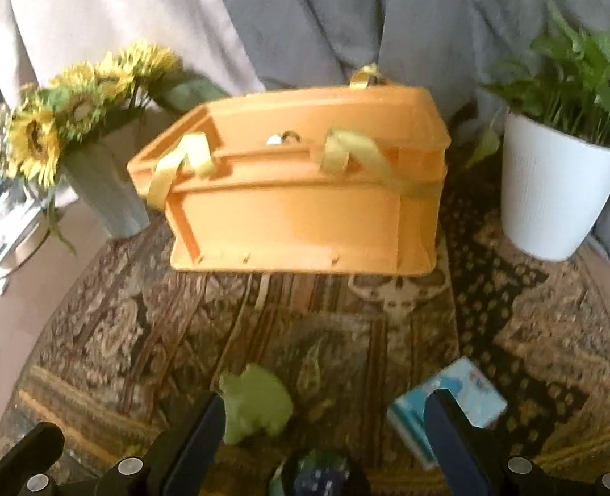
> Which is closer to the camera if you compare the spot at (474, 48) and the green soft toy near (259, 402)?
the green soft toy near (259, 402)
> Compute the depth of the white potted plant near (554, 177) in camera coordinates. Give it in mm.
268 mm
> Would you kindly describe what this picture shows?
An orange bin with yellow ribbons stands on a patterned cloth between sunflowers in a vase and a leafy plant in a white pot, with a green figure, a light blue packet and a dark object nearer the gripper.
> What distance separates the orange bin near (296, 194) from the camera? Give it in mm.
308 mm
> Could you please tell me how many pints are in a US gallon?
Eight US pints.
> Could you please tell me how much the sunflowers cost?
I'm sorry, but I can't tell their price from the photo.
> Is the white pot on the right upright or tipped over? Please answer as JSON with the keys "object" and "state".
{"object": "white pot", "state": "upright"}
